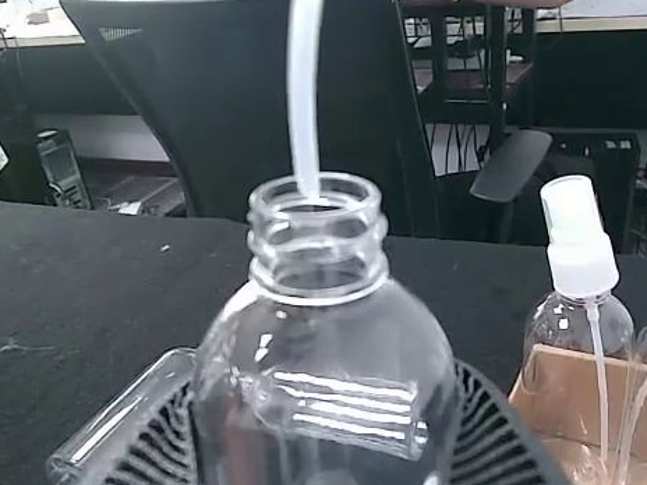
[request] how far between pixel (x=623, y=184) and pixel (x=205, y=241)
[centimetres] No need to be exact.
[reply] Just about 158 cm.
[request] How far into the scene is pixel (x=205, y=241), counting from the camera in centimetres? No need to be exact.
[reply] Pixel (x=205, y=241) sits about 51 cm away.
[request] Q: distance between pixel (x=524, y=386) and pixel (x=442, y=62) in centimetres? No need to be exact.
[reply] It's about 128 cm.
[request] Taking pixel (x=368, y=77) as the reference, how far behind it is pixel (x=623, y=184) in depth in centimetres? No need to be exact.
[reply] About 109 cm.
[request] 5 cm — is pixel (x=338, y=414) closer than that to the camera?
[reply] no
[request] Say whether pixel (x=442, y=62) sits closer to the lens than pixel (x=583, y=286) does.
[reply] no
